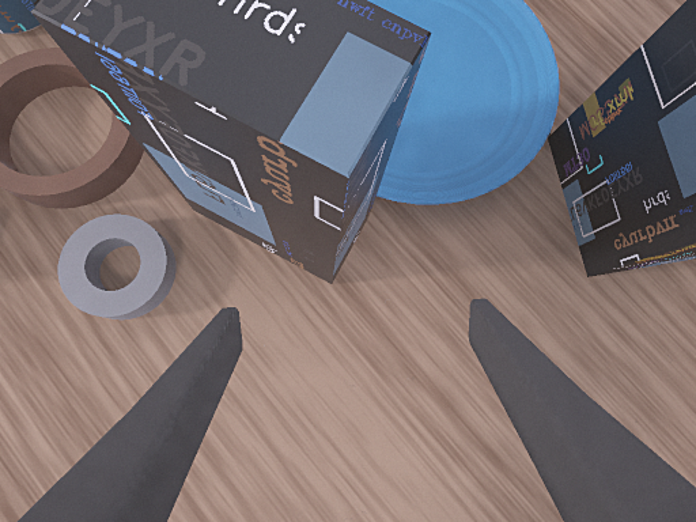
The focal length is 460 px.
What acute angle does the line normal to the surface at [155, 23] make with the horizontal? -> 90 deg.
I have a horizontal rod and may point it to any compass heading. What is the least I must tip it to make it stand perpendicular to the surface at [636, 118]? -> 0 deg.
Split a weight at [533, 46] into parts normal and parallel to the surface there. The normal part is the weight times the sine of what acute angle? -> 62 deg.
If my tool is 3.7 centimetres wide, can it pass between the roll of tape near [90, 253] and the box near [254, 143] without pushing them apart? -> No.
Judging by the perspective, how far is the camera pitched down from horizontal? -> 77 deg.
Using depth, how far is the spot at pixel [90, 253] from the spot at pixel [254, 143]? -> 18.8 centimetres.
